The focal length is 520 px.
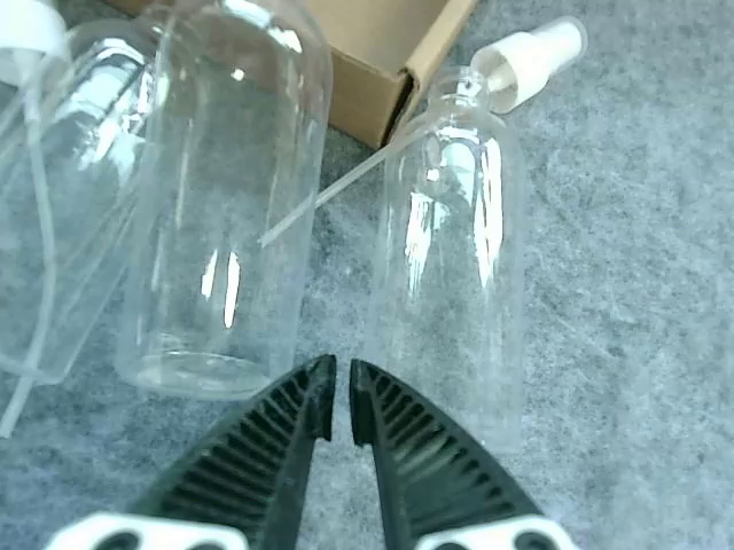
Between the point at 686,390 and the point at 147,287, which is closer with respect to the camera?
the point at 147,287

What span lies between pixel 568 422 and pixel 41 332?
0.152m

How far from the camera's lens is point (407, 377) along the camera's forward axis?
15.2 cm

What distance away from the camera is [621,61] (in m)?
0.204

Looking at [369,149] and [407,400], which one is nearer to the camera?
[407,400]

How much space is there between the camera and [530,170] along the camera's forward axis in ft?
0.595

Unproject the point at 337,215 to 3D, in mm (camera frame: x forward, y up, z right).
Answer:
(163, 19, -13)

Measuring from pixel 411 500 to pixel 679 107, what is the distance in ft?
0.633

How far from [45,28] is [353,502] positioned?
0.525ft

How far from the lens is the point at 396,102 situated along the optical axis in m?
0.149

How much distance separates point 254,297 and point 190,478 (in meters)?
0.072

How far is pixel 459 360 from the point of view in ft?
0.515

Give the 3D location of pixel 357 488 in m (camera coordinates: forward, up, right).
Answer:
(0.142, -0.058, -0.006)

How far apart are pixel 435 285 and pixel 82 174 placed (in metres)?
0.111

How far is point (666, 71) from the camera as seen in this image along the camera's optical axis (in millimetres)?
207

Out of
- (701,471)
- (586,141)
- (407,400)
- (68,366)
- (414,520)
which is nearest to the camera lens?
(414,520)

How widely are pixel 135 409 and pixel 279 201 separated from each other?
7.1 centimetres

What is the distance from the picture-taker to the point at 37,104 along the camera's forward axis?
156 millimetres

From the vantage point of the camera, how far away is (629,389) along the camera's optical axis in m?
0.164

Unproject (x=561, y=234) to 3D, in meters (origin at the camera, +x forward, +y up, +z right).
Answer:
(0.176, 0.014, 0.062)

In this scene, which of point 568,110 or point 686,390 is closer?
point 686,390

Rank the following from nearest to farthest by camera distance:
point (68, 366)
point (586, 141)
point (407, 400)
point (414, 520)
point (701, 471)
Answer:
point (414, 520)
point (407, 400)
point (68, 366)
point (701, 471)
point (586, 141)

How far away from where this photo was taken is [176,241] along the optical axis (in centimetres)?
15.2
